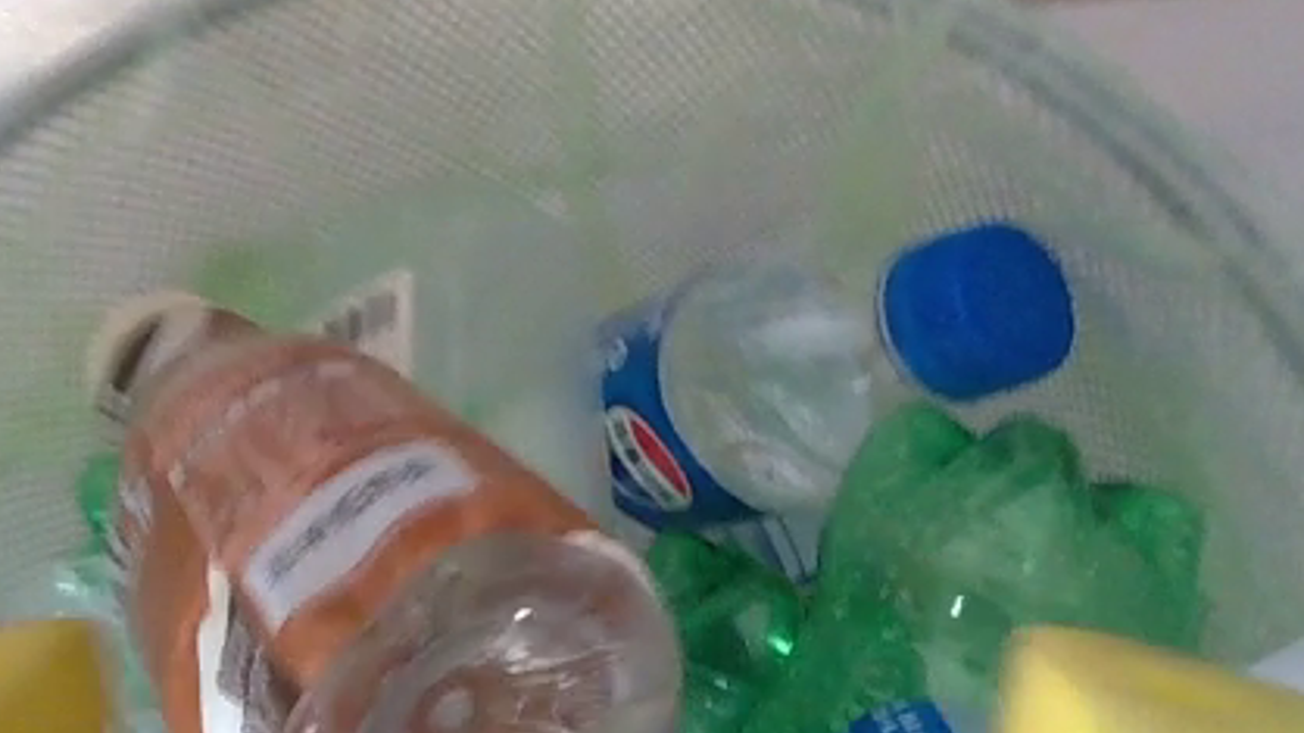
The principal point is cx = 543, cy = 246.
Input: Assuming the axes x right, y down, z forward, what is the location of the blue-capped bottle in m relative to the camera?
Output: (0.042, 0.025, 0.245)
